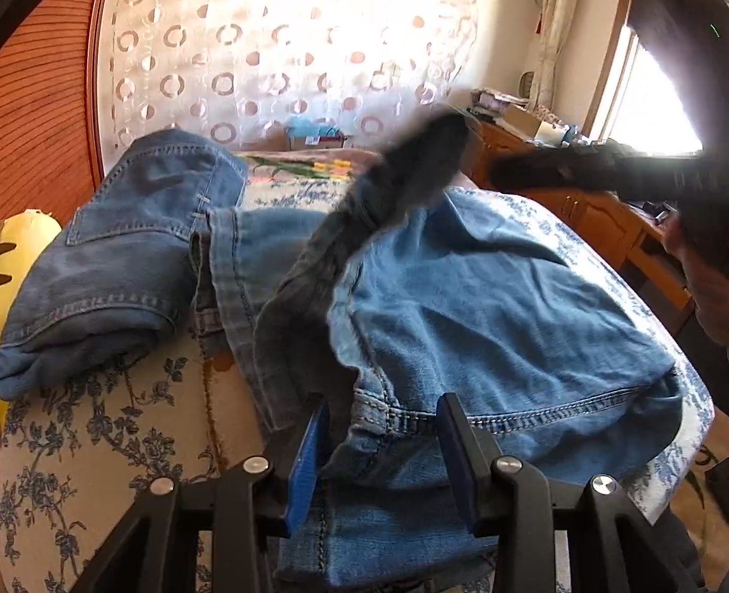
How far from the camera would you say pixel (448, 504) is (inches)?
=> 4.3 in
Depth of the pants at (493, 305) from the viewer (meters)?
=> 0.188 m
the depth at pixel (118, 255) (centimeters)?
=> 16.6 cm
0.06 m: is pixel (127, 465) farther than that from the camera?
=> Yes
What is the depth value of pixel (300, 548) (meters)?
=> 0.088 m
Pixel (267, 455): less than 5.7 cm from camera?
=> No
